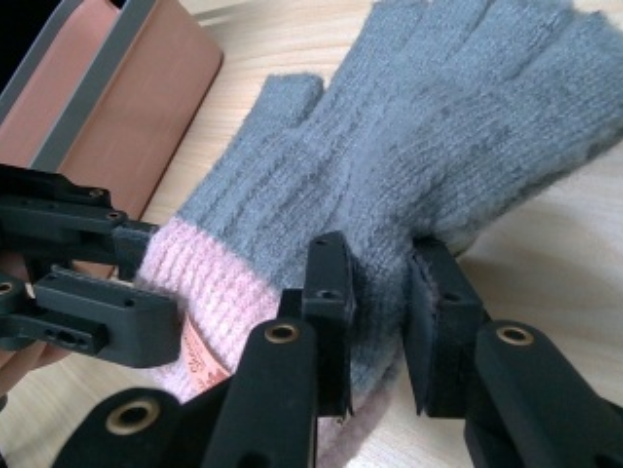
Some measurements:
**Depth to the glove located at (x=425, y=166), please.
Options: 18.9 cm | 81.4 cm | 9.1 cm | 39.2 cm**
9.1 cm

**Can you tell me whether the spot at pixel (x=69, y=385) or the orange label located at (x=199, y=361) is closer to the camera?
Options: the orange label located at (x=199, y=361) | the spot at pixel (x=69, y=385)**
the orange label located at (x=199, y=361)

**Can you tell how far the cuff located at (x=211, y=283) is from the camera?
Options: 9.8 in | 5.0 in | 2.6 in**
5.0 in

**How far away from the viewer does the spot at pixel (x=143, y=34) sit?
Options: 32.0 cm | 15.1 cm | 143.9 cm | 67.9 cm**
32.0 cm

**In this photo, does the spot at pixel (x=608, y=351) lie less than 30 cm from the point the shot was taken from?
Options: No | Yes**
Yes

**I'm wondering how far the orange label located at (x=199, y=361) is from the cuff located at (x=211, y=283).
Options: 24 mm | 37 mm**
24 mm

